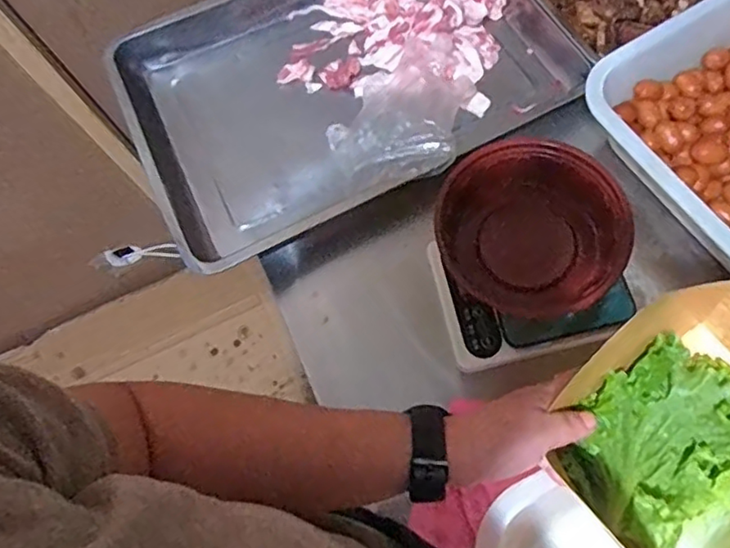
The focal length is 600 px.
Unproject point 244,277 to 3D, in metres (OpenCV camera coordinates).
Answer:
(-0.275, 0.001, 1.426)

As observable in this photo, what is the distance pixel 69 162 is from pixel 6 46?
284mm

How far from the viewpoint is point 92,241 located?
122.2cm

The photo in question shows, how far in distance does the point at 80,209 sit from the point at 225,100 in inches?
22.00

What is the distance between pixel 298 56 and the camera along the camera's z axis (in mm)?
725

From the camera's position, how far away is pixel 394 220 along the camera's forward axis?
65.8 centimetres

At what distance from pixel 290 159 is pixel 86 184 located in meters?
0.584

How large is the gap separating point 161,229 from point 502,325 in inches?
34.43

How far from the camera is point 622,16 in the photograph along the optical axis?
656 mm

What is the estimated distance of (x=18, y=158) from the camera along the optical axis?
0.999 m

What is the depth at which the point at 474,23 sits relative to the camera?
2.303ft

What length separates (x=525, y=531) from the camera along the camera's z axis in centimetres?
52.2

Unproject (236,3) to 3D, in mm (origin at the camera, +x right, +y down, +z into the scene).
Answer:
(-161, -340, 732)

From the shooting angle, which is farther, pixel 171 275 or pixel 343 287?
pixel 171 275

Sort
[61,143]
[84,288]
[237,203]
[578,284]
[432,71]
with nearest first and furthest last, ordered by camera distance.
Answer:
[578,284] < [432,71] < [237,203] < [61,143] < [84,288]

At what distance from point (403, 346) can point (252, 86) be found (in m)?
0.362

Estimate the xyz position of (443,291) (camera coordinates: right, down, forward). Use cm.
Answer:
(7.7, 1.5, 57.8)

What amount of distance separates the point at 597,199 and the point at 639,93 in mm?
150

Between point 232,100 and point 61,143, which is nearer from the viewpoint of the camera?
point 232,100

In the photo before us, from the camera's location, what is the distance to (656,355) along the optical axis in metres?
0.414

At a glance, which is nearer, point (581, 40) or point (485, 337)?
point (485, 337)

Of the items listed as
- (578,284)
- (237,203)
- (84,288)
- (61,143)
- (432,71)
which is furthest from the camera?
(84,288)

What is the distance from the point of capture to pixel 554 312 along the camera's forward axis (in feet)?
1.799
